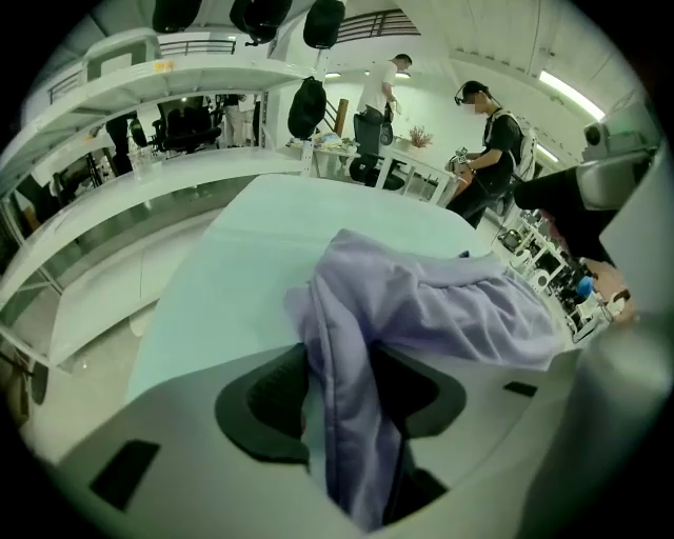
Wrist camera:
(1) i need the depth for the table at (x=242, y=253)
[millimetres]
Solution: 153
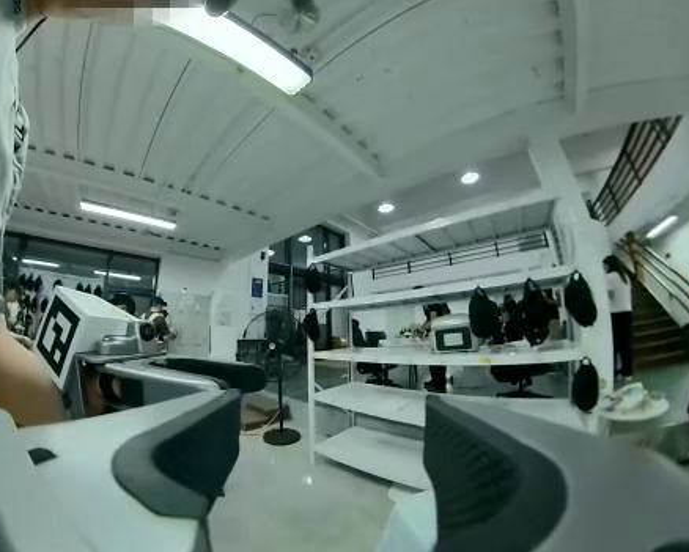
(2) i need the depth for the spot at (x=195, y=406)
[millimetres]
Solution: 60
